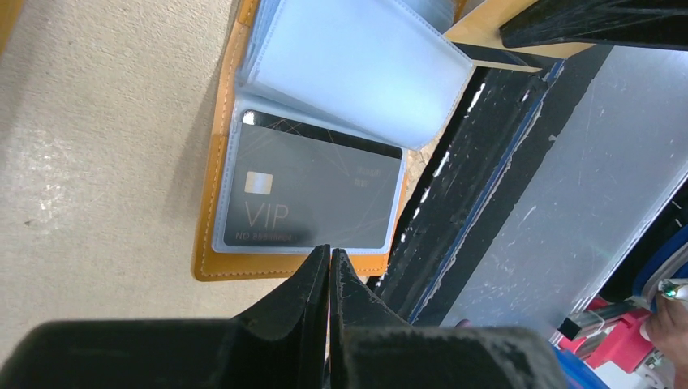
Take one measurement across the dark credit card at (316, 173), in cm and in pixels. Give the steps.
Real size ≈ 5.3 cm
Edges: (305, 246), (324, 128)
Apparent size = sqrt((324 - 305)^2 + (246 - 128)^2) = 120 px
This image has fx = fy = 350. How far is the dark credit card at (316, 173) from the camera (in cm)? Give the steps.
Distance from the camera = focal length * real size / apparent size = 350 * 5.3 / 120 = 15.5 cm
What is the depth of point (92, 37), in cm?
10.8
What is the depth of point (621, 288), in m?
0.83
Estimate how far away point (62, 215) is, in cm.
12.8
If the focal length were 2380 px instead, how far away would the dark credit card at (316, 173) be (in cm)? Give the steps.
Distance from the camera = focal length * real size / apparent size = 2380 * 5.3 / 120 = 105.1 cm
